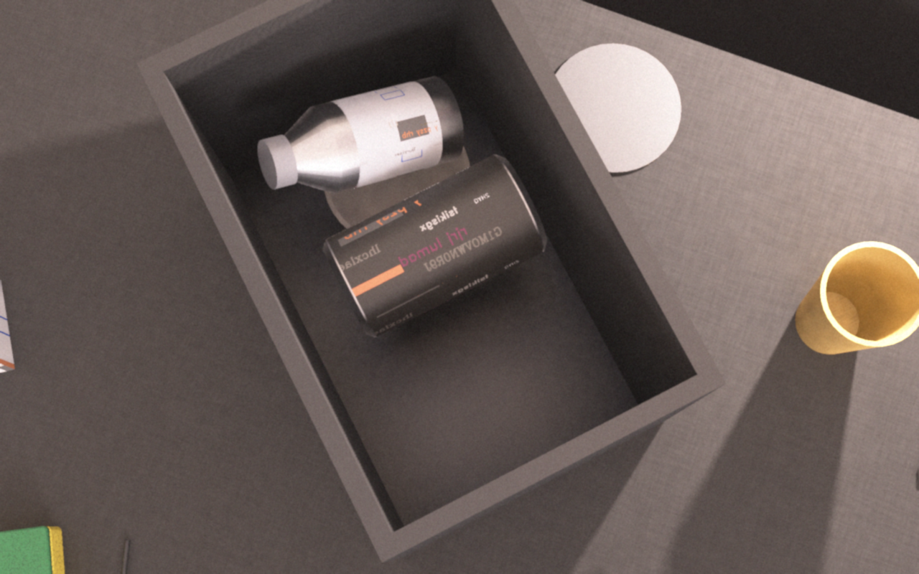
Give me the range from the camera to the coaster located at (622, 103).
95.1 cm
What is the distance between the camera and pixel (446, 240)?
77.6 cm
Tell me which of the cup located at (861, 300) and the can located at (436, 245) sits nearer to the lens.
The can
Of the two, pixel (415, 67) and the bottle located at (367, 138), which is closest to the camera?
The bottle located at (367, 138)
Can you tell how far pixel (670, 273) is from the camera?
93.2 cm
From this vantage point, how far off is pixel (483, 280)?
80.0 cm
